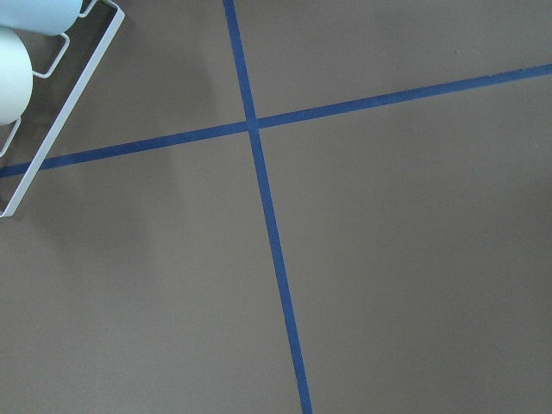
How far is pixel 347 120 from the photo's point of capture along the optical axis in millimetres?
388

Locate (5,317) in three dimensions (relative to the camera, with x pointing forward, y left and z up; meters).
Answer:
(0.390, 0.265, -0.106)

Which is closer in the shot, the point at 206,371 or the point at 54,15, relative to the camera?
the point at 54,15

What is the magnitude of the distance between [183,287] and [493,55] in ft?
1.235

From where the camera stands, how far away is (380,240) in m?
0.393

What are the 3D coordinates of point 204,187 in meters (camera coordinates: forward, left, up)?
(0.389, 0.069, 0.021)

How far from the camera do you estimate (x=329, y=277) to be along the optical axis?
0.394 metres

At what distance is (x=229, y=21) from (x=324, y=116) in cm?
12.9

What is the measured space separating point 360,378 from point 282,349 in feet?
0.273

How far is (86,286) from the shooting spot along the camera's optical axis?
390 mm

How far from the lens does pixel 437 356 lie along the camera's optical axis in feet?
1.306

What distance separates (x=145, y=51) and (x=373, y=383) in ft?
1.289

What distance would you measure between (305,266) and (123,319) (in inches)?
7.29

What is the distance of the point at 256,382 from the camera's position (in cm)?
39.6

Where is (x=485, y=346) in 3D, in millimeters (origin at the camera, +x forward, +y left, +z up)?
(398, -208, -136)

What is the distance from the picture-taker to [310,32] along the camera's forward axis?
38.5cm

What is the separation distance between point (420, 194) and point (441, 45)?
0.476 ft

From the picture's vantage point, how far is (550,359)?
399 millimetres

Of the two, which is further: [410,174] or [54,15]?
[410,174]

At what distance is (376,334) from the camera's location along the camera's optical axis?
0.396 meters
